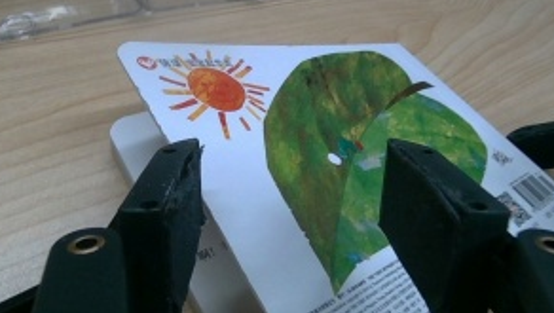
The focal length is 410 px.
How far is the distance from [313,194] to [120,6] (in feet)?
0.554

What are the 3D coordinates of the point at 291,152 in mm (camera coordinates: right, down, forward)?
(5, -1, 138)

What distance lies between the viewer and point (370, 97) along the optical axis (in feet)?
0.608

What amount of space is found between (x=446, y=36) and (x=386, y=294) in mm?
259

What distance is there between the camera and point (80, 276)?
0.057m

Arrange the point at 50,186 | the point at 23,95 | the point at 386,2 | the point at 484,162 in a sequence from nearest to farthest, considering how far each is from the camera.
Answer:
the point at 50,186 → the point at 23,95 → the point at 484,162 → the point at 386,2

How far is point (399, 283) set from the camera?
0.109m

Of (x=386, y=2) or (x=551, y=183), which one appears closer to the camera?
(x=551, y=183)

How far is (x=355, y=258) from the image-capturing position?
10.9cm

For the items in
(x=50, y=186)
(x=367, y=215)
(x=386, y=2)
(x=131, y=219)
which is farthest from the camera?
(x=386, y=2)

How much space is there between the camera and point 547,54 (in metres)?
0.337

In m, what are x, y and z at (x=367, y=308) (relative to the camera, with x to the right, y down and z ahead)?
(0.021, 0.036, 0.100)

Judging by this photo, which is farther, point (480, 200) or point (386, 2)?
point (386, 2)

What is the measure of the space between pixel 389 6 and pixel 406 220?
0.884 feet

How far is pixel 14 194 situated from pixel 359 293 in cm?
12.3

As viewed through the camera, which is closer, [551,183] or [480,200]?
[480,200]

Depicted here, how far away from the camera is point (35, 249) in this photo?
13.3cm

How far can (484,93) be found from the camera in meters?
0.273

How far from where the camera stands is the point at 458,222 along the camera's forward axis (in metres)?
0.070

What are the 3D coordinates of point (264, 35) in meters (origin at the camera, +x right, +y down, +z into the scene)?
(-0.008, -0.074, 0.248)

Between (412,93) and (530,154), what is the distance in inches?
2.95

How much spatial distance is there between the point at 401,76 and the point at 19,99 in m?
0.180

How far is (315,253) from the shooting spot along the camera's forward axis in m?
0.105
